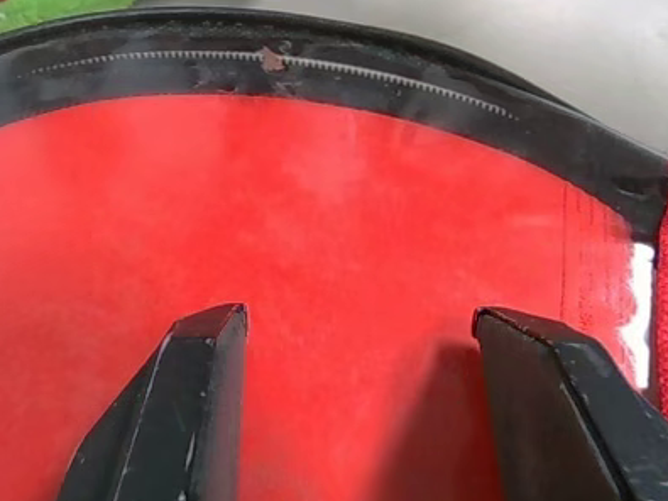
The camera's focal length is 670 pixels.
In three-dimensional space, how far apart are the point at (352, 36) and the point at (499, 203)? Around 0.055m, point to point.
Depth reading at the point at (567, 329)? 0.085m from the camera.
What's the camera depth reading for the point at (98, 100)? I'd say 0.146m.
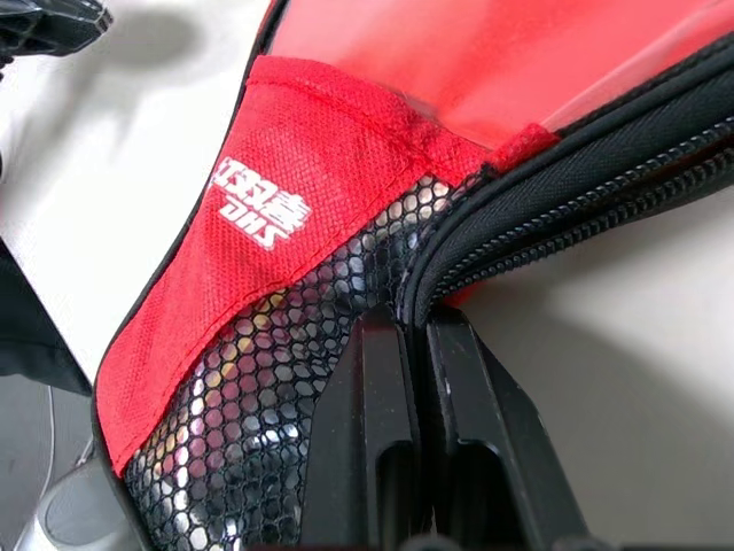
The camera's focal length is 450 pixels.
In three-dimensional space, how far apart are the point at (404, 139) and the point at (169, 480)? Around 0.092m, point to point.
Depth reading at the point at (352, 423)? 0.063m from the camera.
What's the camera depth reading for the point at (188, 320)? I'd say 0.109m.
